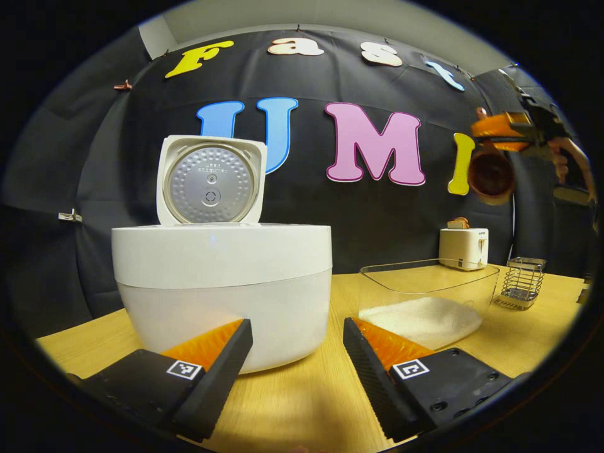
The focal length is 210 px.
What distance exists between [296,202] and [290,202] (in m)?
0.017

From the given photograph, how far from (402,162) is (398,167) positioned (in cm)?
2.6

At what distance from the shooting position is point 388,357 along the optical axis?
75 millimetres

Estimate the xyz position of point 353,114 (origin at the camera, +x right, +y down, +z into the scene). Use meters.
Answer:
(0.166, -0.404, 0.531)

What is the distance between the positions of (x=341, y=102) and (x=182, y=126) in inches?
20.59

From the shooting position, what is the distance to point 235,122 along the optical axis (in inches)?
20.38

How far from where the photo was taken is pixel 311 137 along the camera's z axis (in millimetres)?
545

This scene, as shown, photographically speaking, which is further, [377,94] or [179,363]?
[377,94]

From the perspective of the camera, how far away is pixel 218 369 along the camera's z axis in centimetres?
6.5

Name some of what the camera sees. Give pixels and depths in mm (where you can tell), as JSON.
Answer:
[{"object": "brown wooden spoon", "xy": [490, 177]}, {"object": "clear tub", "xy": [429, 296]}, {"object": "white toaster", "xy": [465, 246], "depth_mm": 514}, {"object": "wooden table", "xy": [298, 403]}, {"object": "wire chopstick holder", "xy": [520, 289]}, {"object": "white rice cooker", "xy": [223, 277]}]

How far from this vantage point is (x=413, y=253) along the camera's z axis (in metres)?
0.657

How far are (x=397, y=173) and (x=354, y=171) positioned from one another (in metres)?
0.146

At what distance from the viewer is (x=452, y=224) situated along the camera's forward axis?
24.49 inches

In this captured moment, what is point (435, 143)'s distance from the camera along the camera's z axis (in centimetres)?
55.8

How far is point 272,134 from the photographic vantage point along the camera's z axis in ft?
1.749

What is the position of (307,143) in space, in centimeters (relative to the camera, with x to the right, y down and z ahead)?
(1.9, -27.7, 54.8)

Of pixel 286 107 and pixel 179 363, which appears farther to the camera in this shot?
pixel 286 107

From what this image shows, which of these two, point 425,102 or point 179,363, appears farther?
point 425,102
